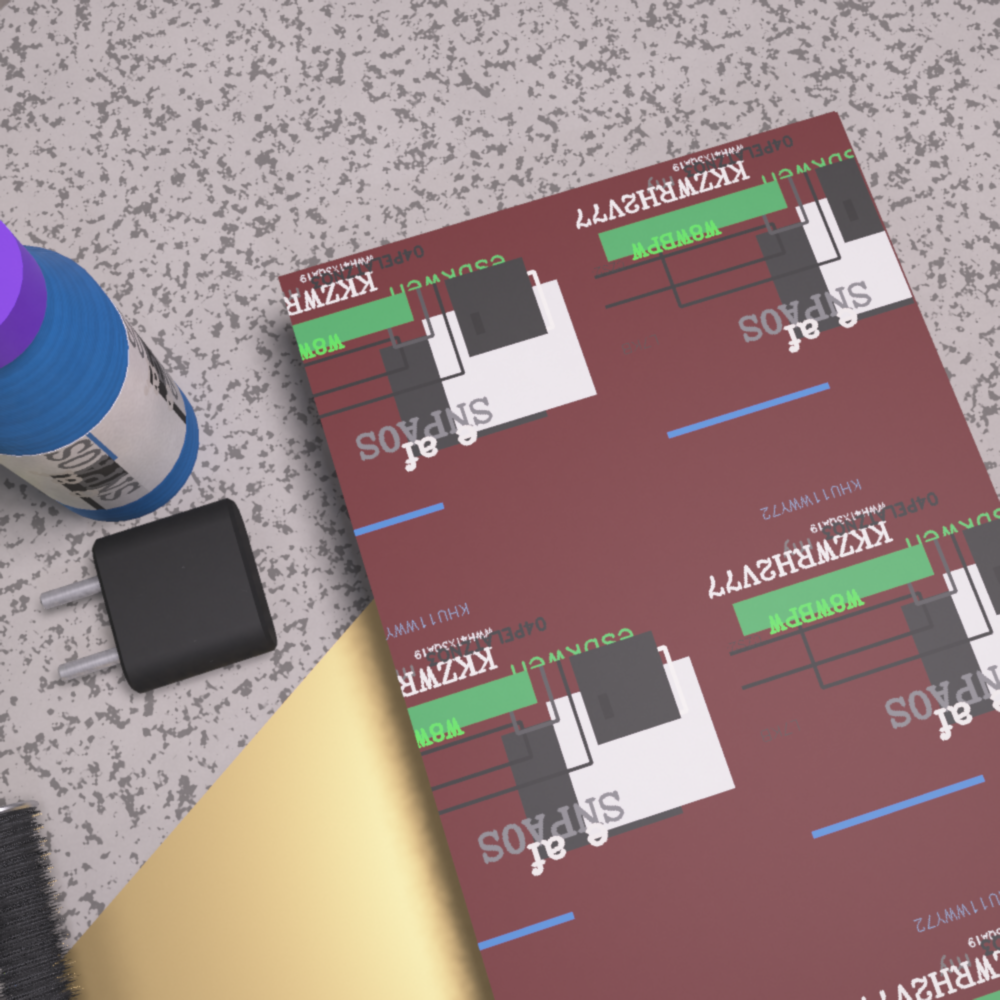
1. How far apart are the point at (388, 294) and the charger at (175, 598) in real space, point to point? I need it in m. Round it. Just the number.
0.09
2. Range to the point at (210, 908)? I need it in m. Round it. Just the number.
0.32
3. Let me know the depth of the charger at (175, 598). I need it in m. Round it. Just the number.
0.33
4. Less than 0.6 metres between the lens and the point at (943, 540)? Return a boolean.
true
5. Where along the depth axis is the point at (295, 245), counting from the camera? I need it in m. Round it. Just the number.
0.36
